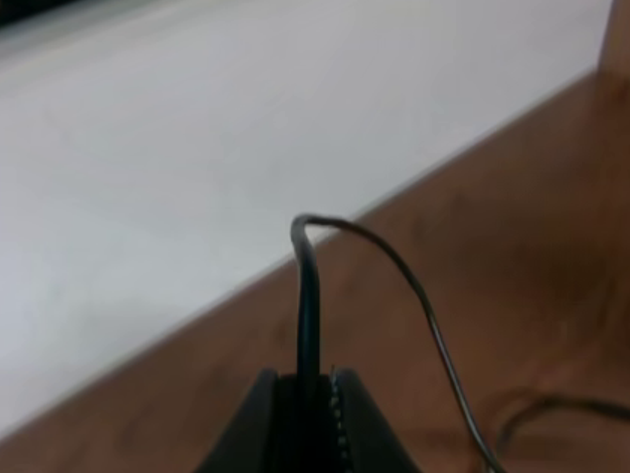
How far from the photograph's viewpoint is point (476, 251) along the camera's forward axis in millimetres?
655

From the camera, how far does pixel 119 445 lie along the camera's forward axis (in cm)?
53.5

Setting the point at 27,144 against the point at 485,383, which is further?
the point at 485,383

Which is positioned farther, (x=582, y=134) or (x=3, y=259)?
(x=582, y=134)

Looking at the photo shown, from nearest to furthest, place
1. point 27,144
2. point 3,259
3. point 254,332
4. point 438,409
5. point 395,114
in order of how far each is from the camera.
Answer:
point 27,144, point 3,259, point 438,409, point 254,332, point 395,114

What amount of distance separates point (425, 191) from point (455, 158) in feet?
0.313

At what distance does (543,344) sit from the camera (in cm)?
54.6

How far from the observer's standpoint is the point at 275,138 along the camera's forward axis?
0.571 m

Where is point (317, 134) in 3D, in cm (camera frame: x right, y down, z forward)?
(0.3, -12.7, 60.4)

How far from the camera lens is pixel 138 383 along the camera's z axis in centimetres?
58.7

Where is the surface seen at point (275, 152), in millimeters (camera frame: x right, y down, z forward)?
(-47, -100, 580)

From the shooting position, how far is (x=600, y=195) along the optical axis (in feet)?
2.270

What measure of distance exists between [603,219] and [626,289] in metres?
0.118

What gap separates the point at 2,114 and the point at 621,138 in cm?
83.9

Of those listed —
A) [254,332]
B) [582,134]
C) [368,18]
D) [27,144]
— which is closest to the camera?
[27,144]

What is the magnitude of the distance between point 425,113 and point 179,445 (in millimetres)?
535

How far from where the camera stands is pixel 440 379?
1.755 ft

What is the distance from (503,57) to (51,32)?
0.621 m

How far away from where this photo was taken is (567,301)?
0.580m

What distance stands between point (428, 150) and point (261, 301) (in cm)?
34.2

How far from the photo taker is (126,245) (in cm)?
52.7

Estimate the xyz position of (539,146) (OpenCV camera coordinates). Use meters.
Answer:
(0.363, -0.146, 0.787)
